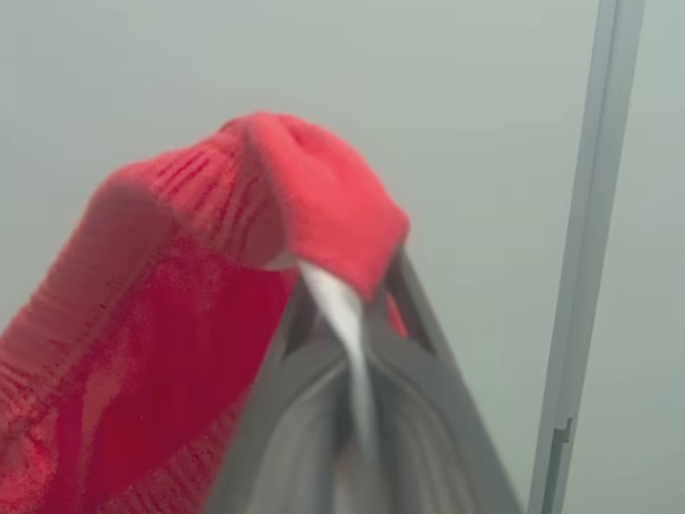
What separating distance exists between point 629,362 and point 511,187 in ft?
1.069

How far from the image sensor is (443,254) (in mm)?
710

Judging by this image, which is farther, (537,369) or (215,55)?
(537,369)

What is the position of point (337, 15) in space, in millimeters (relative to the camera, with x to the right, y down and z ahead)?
(-5, -218, 598)

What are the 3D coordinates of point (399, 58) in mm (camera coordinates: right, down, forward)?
(54, -191, 635)

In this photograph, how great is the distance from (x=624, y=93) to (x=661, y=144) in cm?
9.8

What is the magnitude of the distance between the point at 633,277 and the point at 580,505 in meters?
0.309

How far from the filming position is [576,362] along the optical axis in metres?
0.838

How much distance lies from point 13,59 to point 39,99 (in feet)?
0.109

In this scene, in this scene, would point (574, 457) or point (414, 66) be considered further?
point (574, 457)

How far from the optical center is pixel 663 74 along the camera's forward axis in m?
0.795

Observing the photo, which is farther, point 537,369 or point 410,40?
point 537,369

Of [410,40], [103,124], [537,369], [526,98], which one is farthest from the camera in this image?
[537,369]

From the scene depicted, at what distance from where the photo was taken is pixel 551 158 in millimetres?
748

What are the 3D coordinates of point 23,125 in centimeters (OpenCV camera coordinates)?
(-23.9, -9.9, 50.7)

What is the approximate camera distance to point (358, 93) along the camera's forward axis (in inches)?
24.58

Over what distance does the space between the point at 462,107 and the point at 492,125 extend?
0.147 ft

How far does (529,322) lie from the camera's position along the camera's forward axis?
78.8cm

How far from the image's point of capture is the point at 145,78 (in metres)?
0.538

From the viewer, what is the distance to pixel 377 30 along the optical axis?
2.030 ft

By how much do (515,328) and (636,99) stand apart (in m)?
0.310

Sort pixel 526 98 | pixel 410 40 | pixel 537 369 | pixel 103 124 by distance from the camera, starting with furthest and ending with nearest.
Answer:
pixel 537 369 → pixel 526 98 → pixel 410 40 → pixel 103 124

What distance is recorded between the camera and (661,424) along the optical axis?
37.18 inches
